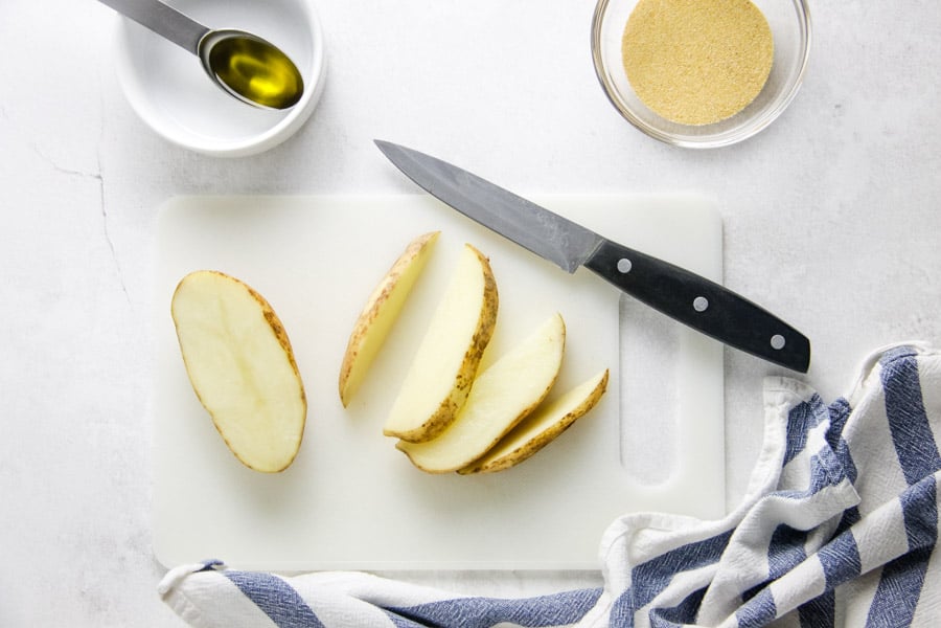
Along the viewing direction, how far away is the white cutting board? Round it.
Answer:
25 inches
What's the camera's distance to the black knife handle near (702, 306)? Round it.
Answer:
24 inches
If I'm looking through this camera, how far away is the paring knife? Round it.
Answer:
24 inches
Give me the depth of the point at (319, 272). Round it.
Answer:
25 inches
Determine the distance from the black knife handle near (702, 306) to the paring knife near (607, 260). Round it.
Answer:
2 inches
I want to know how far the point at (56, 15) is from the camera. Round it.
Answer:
25 inches
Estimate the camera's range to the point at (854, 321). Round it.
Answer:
25 inches
